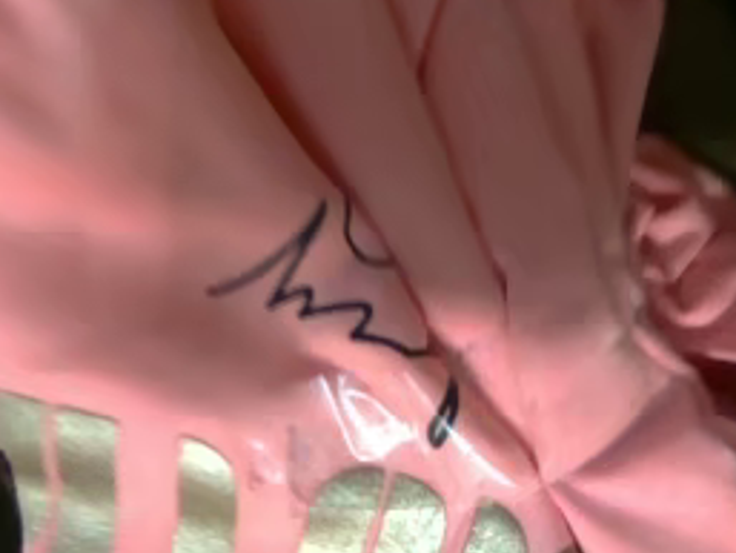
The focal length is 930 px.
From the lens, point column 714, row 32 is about 140 millimetres away.
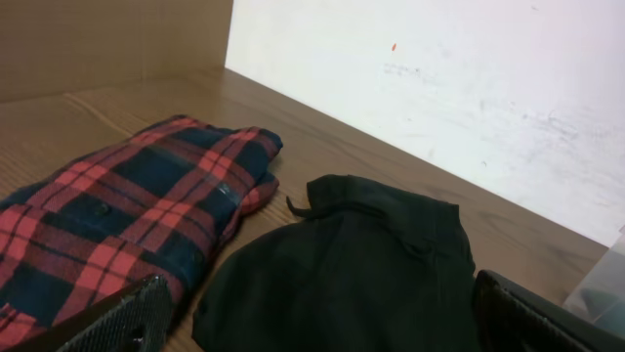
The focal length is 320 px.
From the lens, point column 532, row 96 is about 504 millimetres away.
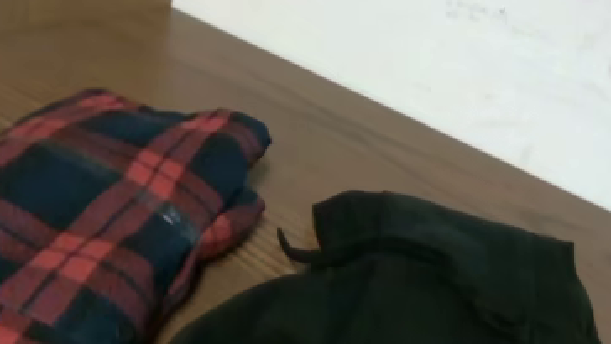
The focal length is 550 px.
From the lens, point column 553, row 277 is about 369 millimetres away.
